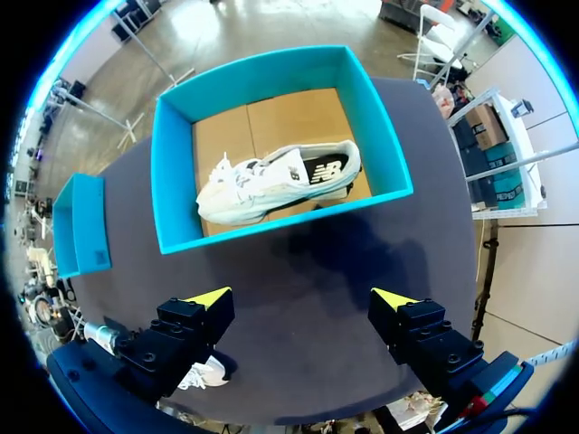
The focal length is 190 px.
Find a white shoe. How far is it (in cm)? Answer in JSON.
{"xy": [210, 371], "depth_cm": 29.6}
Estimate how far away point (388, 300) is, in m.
0.086
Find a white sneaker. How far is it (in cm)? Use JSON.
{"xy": [240, 193], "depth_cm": 27.4}
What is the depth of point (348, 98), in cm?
32.0
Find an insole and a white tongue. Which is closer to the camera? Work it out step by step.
Insole: at (324, 167), depth ≈ 32.2 cm
White tongue: at (288, 169), depth ≈ 25.6 cm
Compare the depths: 25.6 < 32.2
Closer to the camera: white tongue
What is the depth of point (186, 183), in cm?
32.4
